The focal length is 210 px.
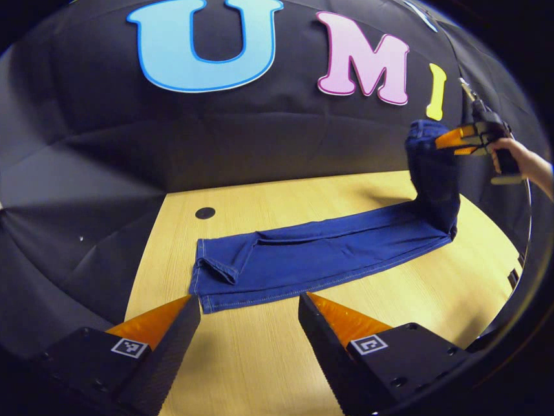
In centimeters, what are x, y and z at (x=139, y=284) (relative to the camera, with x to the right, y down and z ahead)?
(-22.6, 15.0, 27.1)

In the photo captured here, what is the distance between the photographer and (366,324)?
0.302ft

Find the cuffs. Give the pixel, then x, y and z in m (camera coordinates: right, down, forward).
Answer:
(213, 279), at (-0.090, 0.120, 0.275)

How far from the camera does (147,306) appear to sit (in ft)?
0.782

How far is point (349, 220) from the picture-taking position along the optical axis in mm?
406

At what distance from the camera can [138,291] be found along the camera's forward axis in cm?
25.9

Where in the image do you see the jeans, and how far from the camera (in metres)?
(322, 260), 0.314 metres

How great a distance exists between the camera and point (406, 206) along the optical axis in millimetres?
458

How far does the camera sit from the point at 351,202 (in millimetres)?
479

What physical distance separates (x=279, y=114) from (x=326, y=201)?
0.245 metres

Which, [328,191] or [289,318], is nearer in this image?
[289,318]

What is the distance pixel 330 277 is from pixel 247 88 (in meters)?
0.387

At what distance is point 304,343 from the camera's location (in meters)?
0.200

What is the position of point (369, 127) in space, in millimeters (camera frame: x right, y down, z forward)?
(248, -230, 463)

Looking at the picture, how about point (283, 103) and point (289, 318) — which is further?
point (283, 103)

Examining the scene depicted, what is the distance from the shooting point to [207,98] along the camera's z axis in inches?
12.20

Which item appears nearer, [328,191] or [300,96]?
[300,96]

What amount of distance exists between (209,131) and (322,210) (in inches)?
11.87

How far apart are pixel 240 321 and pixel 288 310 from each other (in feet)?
0.215

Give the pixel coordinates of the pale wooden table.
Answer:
(245, 383)
